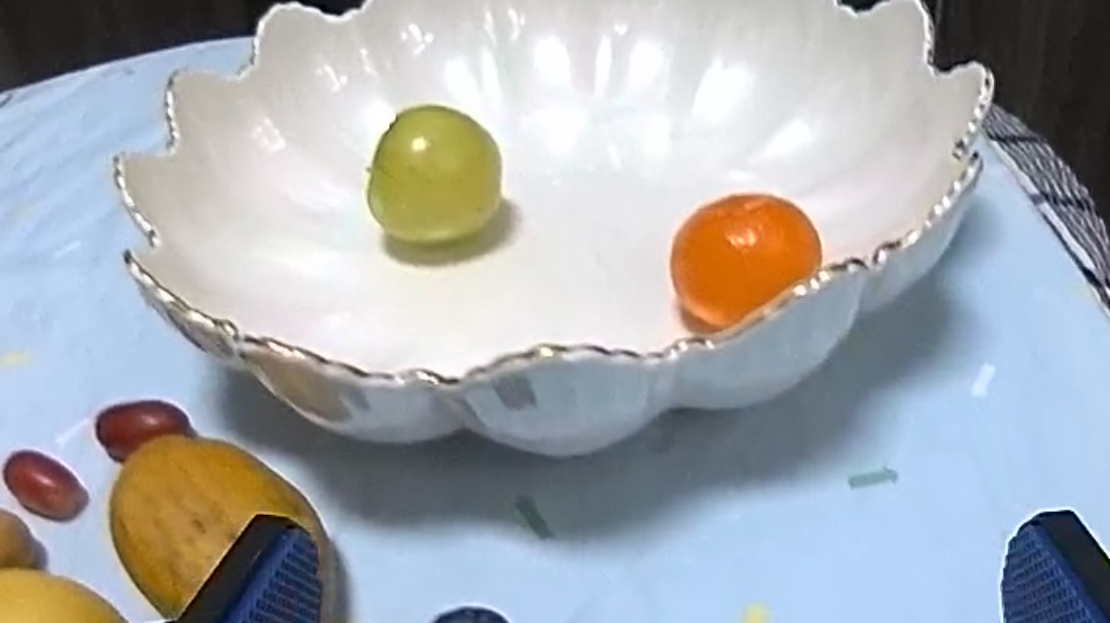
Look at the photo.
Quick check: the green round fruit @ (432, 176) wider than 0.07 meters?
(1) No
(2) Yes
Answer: (1)
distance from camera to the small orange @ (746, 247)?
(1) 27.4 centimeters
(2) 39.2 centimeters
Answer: (1)
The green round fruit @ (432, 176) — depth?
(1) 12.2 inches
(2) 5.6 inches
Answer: (1)
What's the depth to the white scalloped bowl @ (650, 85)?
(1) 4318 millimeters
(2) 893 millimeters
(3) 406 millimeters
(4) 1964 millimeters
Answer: (3)
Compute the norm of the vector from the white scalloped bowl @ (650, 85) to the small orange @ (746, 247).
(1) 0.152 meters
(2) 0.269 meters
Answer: (1)
